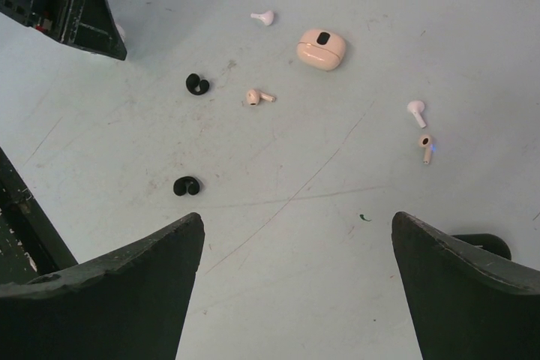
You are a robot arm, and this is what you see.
1. To end up at the white earbud located at <417, 105>, should the beige earbud located at <256, 95> be nudged left or right?
Right.
2. gripper left of the beige case located at <322, 44>? (yes/no)
Yes.
3. Would moving the gripper ahead by 0.46 m leave its fingertips short of the white earbud located at <417, 105>? (yes/no)
No.
4. Quick one: in the image, is the white earbud located at <417, 105> down or up from the beige case located at <322, 44>?
Down.
